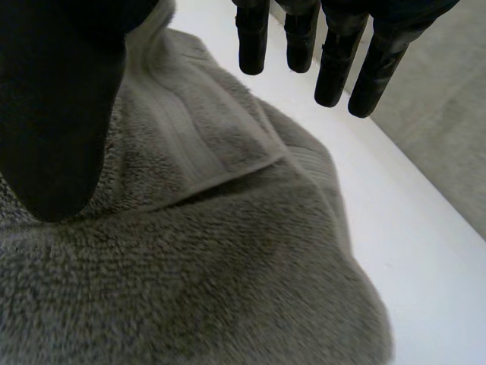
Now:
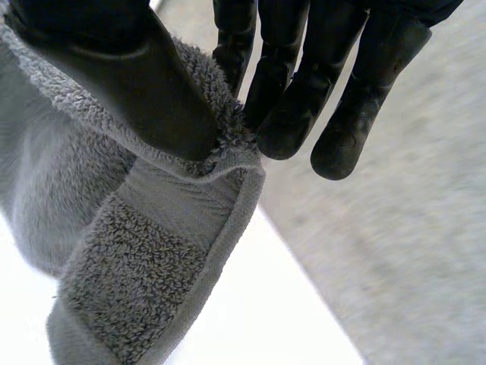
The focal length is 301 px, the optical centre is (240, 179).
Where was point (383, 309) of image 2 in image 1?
out of view
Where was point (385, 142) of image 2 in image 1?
out of view
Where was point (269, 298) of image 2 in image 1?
out of view
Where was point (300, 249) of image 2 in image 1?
out of view
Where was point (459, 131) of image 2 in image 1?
out of view
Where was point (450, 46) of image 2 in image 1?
out of view
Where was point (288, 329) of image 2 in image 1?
out of view
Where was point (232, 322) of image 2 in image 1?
out of view
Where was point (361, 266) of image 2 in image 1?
out of view
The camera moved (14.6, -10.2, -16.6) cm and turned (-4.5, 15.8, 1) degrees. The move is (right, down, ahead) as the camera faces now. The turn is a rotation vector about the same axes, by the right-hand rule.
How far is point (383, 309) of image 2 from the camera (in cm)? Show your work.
Same point in image 1: out of view, so can't triangulate
Estimated depth ≈ 62.0 cm
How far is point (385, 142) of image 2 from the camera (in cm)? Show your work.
Same point in image 1: out of view, so can't triangulate
Estimated depth ≈ 60.0 cm
